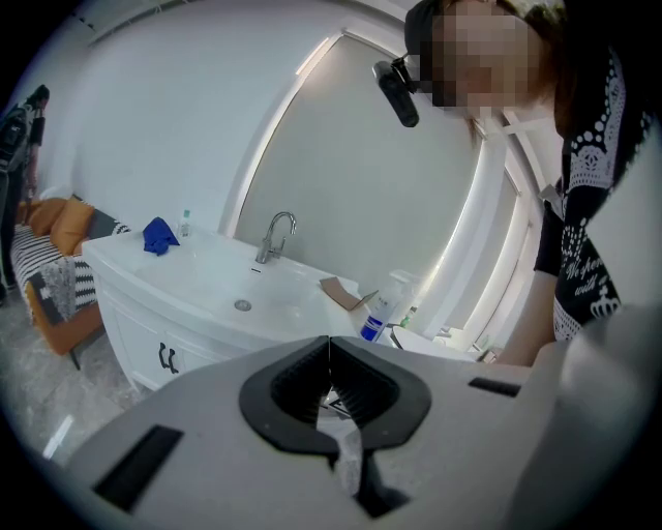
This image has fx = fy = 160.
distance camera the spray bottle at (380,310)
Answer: Approximately 43 cm.
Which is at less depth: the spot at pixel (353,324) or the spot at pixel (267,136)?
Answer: The spot at pixel (353,324).
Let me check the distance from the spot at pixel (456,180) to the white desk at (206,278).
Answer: Approximately 179 cm.
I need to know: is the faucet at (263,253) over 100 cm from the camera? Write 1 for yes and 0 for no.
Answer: 0
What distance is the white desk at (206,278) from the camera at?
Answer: Approximately 50 cm.
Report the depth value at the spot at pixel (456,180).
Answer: Approximately 101 cm.
